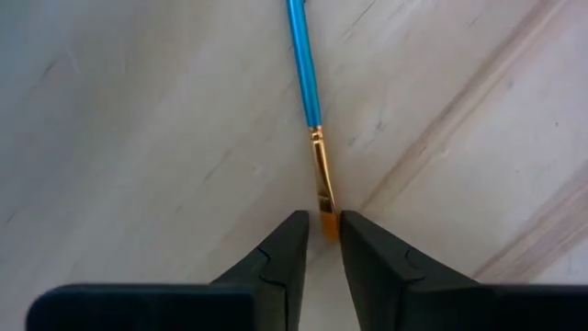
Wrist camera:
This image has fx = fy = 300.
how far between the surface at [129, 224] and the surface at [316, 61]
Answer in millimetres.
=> Roughly 77 mm in a straight line.
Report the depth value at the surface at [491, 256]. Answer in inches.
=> Its depth is about 4.1 in.
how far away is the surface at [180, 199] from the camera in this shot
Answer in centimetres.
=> Around 9.2 cm.
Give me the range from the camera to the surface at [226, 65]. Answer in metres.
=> The camera is 0.084 m from the surface at [226, 65].
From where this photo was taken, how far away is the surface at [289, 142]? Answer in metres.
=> It's about 0.090 m away.
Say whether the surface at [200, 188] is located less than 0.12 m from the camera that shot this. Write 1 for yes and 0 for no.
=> 1
